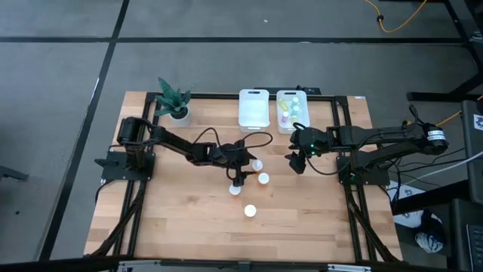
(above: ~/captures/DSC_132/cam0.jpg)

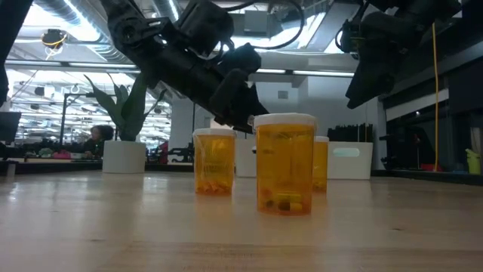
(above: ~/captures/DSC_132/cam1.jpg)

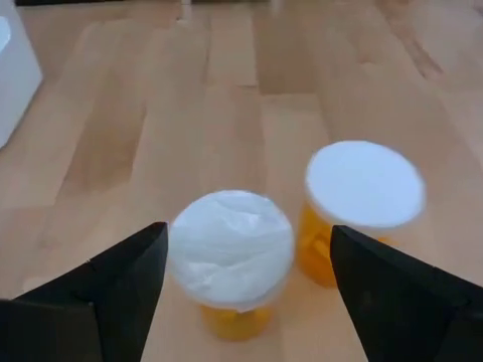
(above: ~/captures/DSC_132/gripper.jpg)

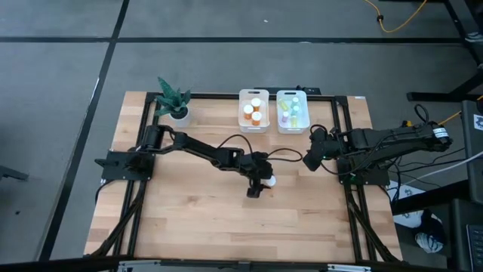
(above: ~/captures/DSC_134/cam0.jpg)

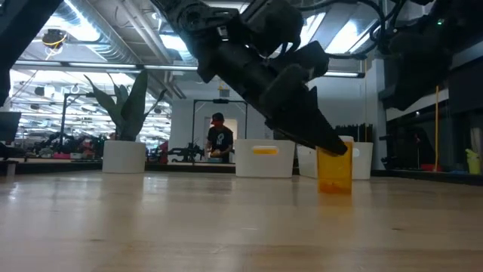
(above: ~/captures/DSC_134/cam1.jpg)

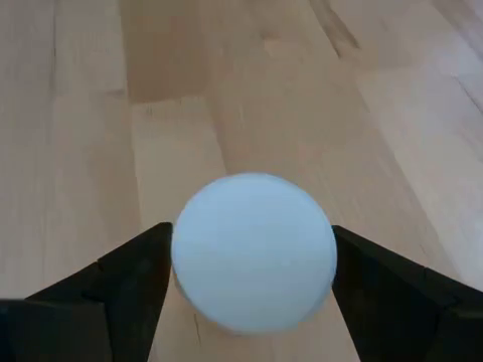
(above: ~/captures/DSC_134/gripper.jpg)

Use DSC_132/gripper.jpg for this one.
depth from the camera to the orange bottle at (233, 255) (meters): 0.104
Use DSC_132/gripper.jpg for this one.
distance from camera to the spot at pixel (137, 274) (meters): 0.076
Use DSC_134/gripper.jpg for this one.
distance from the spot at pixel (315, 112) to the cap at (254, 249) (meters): 0.132
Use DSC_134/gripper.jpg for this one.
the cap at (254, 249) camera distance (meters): 0.083
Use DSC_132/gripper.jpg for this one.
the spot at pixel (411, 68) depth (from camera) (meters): 0.291
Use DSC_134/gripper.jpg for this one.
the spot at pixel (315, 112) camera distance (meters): 0.195
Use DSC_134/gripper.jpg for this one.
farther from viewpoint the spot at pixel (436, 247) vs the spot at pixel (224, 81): spot at pixel (224, 81)
